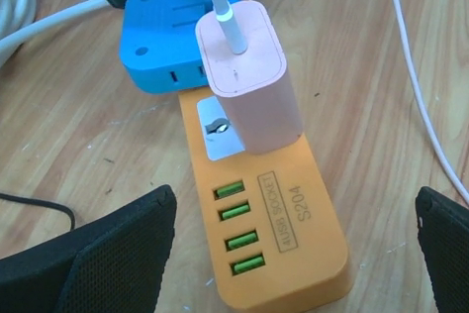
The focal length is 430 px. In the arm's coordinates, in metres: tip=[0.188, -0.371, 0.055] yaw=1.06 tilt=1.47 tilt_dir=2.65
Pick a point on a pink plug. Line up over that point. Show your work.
Pink plug: at (250, 79)
Spot straight below the gripper: (300, 207)
Offset right in the image: about -0.011 m
Offset up in the image: about 0.027 m
Image right, in the arm's axes = (cos(yaw), sin(yaw)) = (cos(1.06), sin(1.06)) = (0.489, 0.872)
Image up, in the arm's axes = (-sin(yaw), cos(yaw)) = (-0.872, 0.489)
Move = offset right * image right + offset up * image up = -0.011 * (0.489, 0.872) + 0.027 * (-0.872, 0.489) = (-0.029, 0.004) m
Goal = tip + move = (0.188, -0.371) + (-0.029, 0.004) = (0.159, -0.367) m
Distance to move = sqrt((-0.029)^2 + 0.004^2) = 0.029 m
Lined up before moving (within 0.02 m)? 0.029 >= 0.02, so no
